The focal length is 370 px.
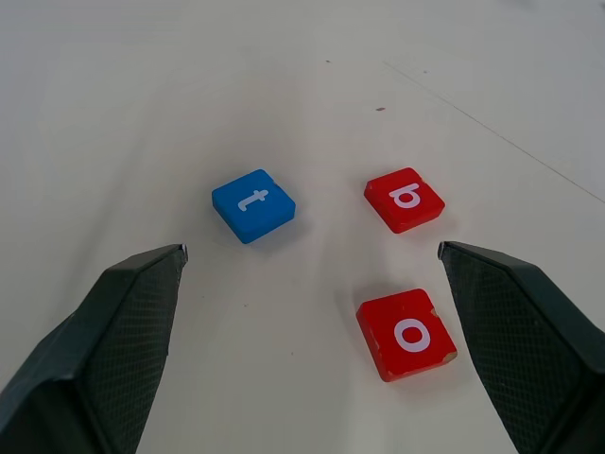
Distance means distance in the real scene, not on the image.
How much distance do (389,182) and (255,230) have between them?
7.9 centimetres

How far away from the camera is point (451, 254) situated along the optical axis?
0.10 meters

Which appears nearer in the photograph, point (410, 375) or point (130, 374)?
point (130, 374)

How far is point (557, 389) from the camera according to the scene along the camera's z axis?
2.38 inches

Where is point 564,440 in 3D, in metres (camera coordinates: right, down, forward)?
(0.044, 0.035, 0.060)

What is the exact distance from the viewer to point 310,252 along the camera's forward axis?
183 mm

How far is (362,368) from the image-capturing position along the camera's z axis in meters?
0.15

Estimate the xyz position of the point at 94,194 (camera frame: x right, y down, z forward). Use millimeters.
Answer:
(-110, -18, 202)

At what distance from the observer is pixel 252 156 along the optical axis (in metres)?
0.22

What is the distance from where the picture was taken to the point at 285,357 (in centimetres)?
14.9

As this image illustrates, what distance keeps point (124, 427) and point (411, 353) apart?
11.0cm

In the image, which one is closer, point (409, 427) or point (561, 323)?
point (561, 323)

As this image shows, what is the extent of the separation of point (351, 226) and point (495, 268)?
117mm

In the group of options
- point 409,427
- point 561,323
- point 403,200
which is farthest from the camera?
point 403,200

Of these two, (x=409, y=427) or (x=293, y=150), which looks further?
(x=293, y=150)

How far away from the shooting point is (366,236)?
7.45 inches

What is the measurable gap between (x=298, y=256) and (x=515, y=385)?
11.9 cm

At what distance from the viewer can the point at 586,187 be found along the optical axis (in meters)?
0.22

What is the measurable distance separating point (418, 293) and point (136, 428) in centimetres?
12.4

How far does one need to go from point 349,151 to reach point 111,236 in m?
0.14

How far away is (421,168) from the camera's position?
22.0 centimetres

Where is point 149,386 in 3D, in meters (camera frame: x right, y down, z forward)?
(-0.030, 0.033, 0.076)

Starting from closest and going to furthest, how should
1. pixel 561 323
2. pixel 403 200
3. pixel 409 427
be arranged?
1. pixel 561 323
2. pixel 409 427
3. pixel 403 200
